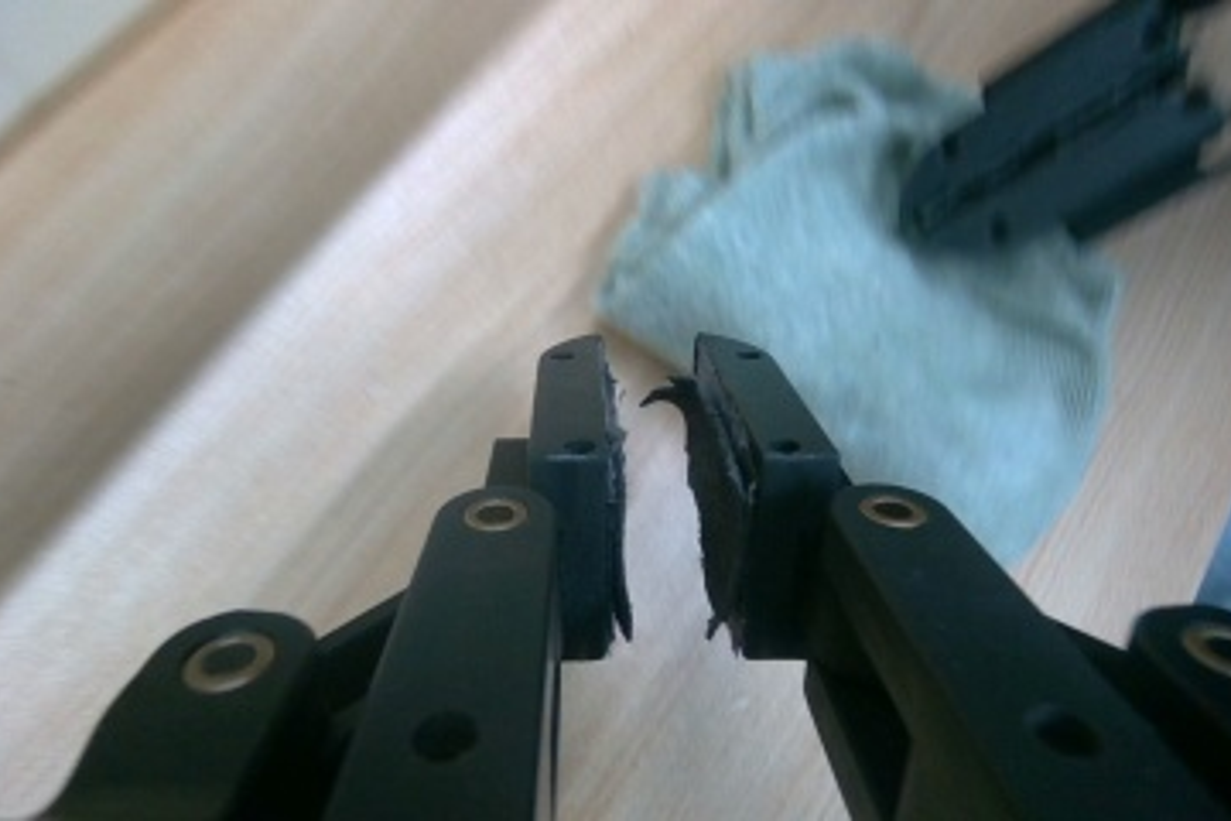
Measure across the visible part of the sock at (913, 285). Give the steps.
Physical size ~ 7.8 cm
Edge pixels: (713, 162), (1103, 402)
Apparent size = sqrt((1103 - 713)**2 + (402 - 162)**2) = 458 px
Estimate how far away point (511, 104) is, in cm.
13.3
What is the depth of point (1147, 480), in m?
0.153
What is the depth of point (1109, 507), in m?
0.150
